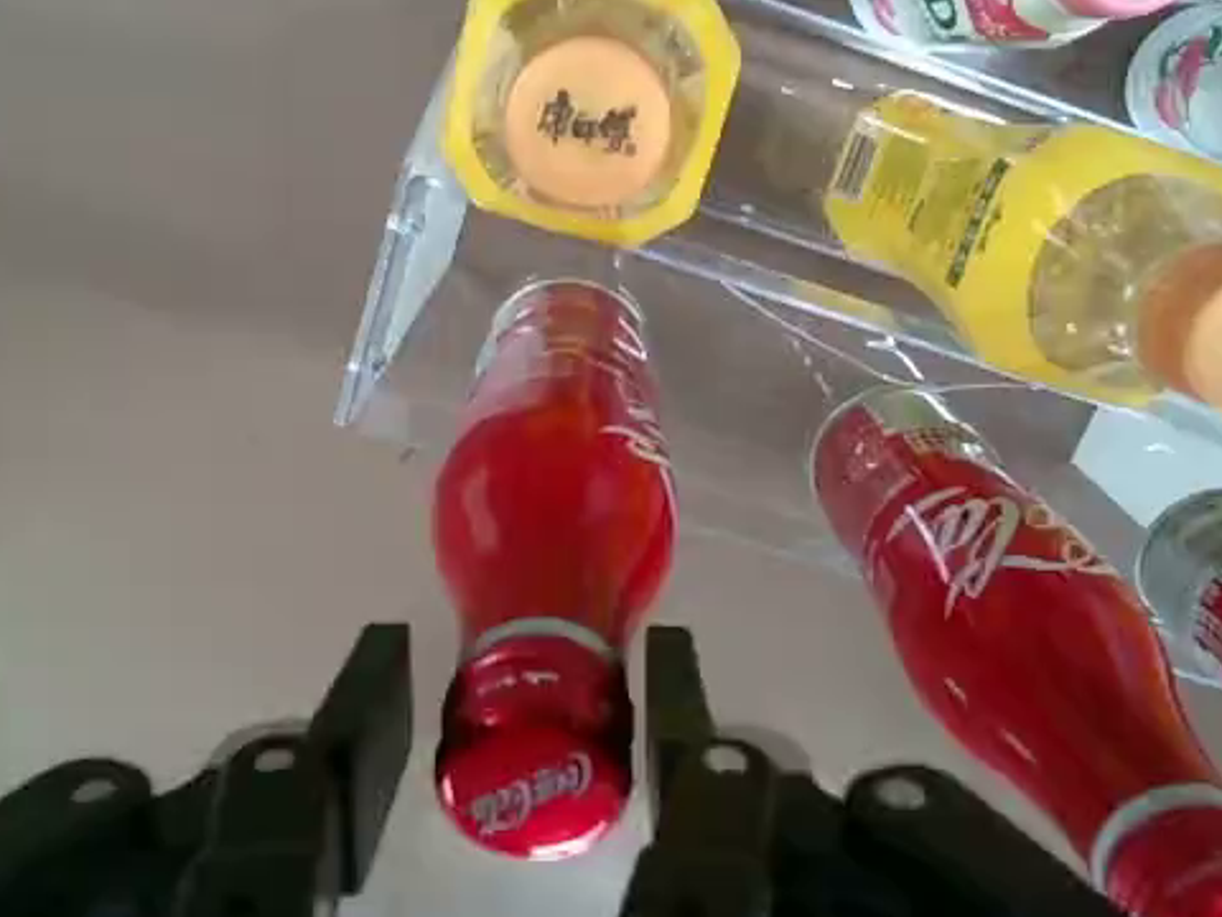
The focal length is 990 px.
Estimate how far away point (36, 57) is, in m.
0.467
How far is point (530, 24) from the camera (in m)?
0.189
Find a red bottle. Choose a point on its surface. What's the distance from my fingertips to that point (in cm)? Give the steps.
Where the fingertips would meet: at (530, 676), depth ≈ 15.6 cm
Red bottle: at (556, 469), depth ≈ 17.9 cm
Ahead = object depth - fingertip depth = 17.9 - 15.6 = 2.3 cm
Right of the fingertips ≈ 0.4 cm
Down from the fingertips ≈ -3.0 cm
Total distance = sqrt(ahead^2 + right^2 + down^2) = sqrt(2.3^2 + 0.4^2 + (-3.0)^2) = 3.8 cm
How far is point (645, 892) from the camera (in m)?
0.080
